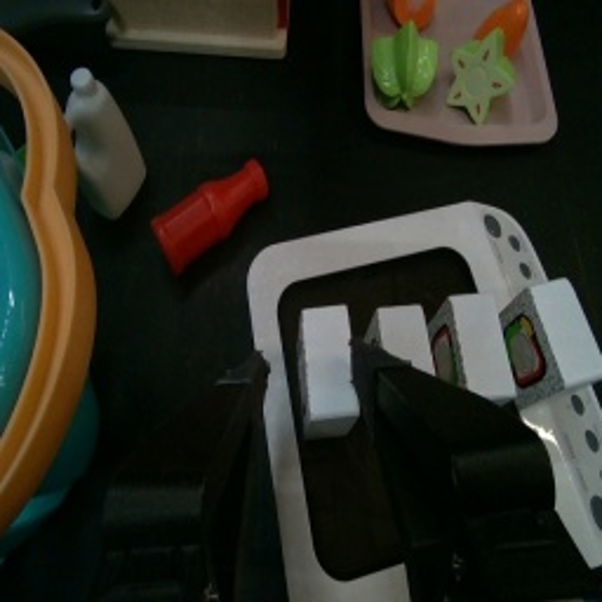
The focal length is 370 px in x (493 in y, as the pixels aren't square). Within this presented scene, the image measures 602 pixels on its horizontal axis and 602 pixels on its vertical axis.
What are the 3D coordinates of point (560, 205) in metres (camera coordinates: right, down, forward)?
(0.186, -0.053, 0.262)

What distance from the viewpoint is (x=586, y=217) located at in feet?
0.850

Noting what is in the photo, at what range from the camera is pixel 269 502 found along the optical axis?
19.5 cm

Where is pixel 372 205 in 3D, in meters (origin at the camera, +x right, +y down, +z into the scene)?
(0.049, -0.052, 0.258)

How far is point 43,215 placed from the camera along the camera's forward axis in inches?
4.24

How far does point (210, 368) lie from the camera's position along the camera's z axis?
0.219 metres

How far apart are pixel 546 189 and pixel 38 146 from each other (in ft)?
0.993

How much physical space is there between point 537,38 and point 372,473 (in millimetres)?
308

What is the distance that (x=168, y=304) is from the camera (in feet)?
0.759

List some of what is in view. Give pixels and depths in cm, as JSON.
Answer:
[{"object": "white bottle", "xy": [99, 144], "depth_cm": 21.4}, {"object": "red bottle", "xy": [212, 215], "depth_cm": 22.2}, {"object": "white tray", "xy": [483, 257], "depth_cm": 20.8}]

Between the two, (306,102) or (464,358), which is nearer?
(464,358)

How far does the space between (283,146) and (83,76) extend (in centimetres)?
12.8

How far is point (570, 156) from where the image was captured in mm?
276

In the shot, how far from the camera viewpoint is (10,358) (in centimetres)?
9.3

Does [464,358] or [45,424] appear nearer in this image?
[45,424]

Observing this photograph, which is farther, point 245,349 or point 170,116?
point 170,116

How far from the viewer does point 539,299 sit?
16.0cm

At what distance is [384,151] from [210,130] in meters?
0.130
